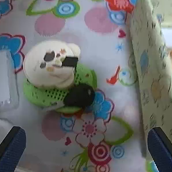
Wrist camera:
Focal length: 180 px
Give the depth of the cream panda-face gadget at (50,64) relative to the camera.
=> 24cm.
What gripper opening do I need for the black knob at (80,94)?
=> 4cm.
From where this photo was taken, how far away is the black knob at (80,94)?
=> 22cm.
